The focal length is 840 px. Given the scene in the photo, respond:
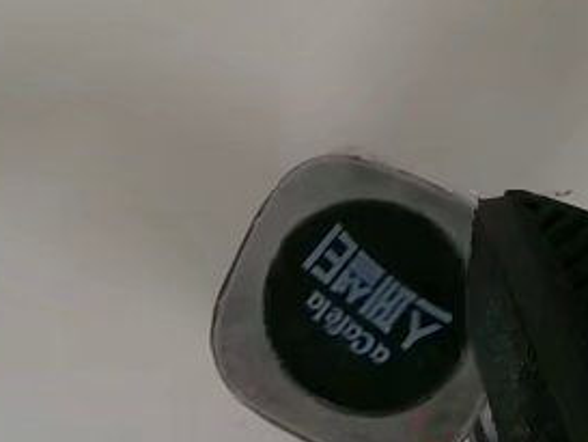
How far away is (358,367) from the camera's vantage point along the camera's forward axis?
150mm

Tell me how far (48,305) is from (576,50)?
0.737 feet

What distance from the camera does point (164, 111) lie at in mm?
329

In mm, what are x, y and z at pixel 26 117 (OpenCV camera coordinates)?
(-107, -42, 334)

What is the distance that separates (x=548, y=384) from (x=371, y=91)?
0.805 ft

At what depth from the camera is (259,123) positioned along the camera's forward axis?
326 mm

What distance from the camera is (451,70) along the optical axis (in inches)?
12.66

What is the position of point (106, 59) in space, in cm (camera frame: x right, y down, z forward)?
(-7.6, -6.5, 33.3)

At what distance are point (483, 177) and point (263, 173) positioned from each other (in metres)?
0.083

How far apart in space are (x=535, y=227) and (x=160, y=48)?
24.6 cm

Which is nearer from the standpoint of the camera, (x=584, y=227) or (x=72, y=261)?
(x=584, y=227)

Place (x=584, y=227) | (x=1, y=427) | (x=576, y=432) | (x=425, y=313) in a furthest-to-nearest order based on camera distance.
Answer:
(x=1, y=427) → (x=425, y=313) → (x=584, y=227) → (x=576, y=432)

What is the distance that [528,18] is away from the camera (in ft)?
1.052

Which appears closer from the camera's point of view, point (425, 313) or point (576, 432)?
point (576, 432)

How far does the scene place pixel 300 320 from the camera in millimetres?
152

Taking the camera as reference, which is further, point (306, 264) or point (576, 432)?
point (306, 264)

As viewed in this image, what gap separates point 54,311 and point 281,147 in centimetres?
10.7

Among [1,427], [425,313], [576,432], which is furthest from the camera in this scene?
[1,427]

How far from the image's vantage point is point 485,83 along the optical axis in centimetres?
32.0

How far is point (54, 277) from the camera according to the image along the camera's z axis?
1.071 feet

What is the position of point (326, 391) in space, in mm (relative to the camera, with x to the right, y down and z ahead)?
(6, 29, 151)

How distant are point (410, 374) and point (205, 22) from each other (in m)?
0.218

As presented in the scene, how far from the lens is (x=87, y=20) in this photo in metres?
0.335
